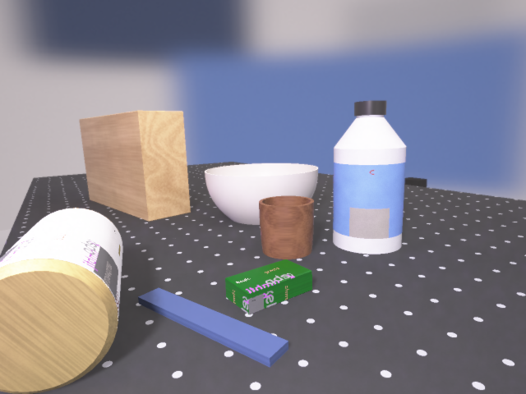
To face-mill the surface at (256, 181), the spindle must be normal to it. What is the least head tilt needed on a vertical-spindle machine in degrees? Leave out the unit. 88
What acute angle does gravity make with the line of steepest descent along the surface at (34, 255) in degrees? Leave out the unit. 88
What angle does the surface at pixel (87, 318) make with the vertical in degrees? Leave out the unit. 0
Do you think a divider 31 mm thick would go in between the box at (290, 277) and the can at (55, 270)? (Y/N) Y.
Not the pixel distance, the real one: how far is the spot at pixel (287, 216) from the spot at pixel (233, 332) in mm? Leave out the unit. 133
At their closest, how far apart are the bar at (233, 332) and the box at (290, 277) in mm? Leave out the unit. 15
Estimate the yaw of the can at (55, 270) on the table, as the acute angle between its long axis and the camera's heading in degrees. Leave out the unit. 21
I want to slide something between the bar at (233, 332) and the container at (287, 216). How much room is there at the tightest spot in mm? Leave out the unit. 106
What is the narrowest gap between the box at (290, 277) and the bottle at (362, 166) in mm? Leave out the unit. 86
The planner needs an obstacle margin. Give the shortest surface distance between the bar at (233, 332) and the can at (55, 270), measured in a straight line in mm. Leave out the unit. 17
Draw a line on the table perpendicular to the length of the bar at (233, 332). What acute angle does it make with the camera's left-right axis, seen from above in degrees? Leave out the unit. 53
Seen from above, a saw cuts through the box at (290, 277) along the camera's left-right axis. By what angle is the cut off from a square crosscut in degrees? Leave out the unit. 55
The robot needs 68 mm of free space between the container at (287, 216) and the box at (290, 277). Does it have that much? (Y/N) N.
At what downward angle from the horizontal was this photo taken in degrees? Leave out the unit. 11
